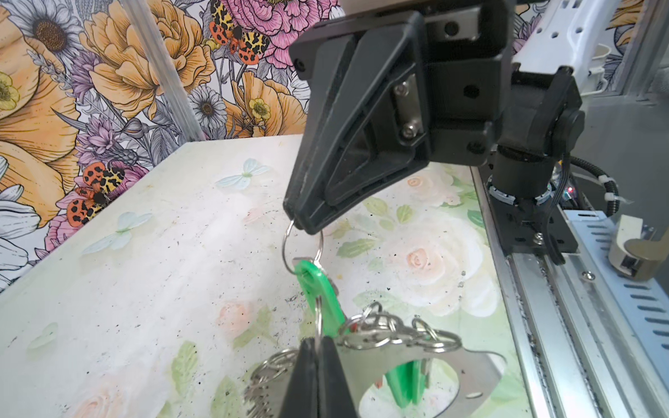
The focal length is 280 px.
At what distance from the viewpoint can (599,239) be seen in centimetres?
33.2

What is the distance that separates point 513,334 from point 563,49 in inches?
10.54

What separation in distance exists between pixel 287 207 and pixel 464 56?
94 millimetres

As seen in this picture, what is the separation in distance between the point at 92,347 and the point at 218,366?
0.572ft

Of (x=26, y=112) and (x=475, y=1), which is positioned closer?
(x=475, y=1)

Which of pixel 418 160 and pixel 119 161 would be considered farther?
pixel 119 161

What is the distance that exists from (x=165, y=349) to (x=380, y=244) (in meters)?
0.277

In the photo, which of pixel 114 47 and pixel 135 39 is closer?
pixel 114 47

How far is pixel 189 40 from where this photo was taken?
0.685 metres

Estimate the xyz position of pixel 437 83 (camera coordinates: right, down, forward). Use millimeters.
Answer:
(45, -53, 127)

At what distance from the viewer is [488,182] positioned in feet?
1.344

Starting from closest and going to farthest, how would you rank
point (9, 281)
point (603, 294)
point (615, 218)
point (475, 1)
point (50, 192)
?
point (475, 1) < point (603, 294) < point (615, 218) < point (9, 281) < point (50, 192)

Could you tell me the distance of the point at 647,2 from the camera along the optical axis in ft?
1.578

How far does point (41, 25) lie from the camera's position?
486 mm

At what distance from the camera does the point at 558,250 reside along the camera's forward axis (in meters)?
0.320

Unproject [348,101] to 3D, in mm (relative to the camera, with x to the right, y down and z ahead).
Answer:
(5, -39, 108)

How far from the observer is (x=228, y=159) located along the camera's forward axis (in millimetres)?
648

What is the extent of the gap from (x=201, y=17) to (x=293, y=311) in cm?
68.5

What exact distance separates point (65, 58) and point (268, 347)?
672 millimetres

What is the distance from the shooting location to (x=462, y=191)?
1.403 feet

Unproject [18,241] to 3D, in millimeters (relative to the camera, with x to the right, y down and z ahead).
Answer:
(-562, 55, 474)

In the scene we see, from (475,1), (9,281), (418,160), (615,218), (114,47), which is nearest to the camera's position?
(475,1)

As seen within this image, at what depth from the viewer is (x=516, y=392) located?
242 mm
